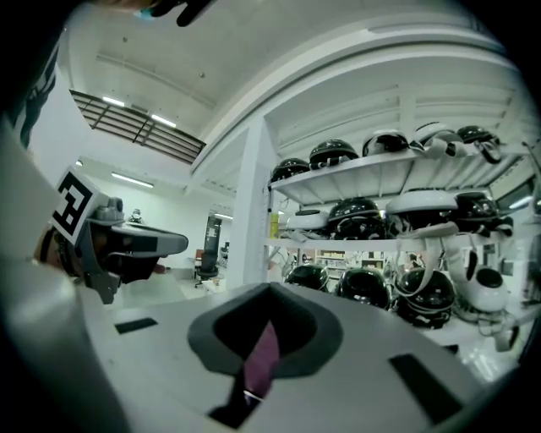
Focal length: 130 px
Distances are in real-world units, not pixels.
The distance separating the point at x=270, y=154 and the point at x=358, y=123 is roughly one hundred twenty-five centimetres.
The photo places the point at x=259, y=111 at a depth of one hundred eighteen centimetres.
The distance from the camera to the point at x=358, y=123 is one hundred eighteen centimetres.
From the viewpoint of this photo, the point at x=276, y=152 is one hundred eighteen centimetres away.
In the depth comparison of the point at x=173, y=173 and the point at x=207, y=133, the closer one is the point at x=173, y=173.
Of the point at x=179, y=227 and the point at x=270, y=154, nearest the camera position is the point at x=270, y=154.
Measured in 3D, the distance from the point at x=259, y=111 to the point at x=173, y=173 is two hundred fifty-five centimetres.
